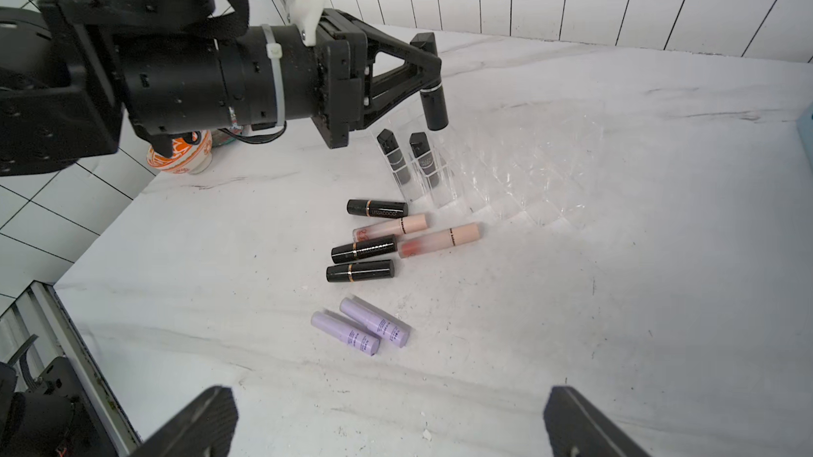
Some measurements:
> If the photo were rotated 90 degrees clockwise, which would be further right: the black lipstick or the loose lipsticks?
the black lipstick
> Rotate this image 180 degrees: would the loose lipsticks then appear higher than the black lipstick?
yes
